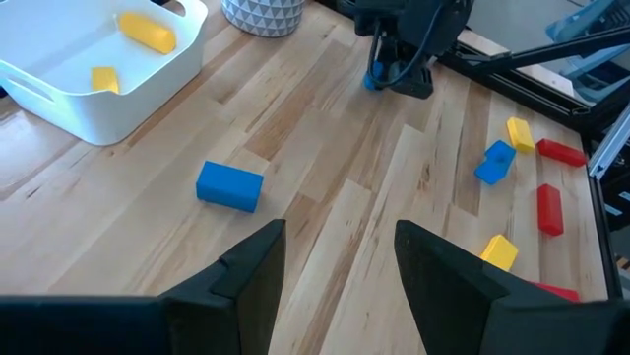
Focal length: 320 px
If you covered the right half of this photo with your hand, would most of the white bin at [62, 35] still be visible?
Yes.
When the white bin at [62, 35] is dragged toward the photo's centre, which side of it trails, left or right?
Left.
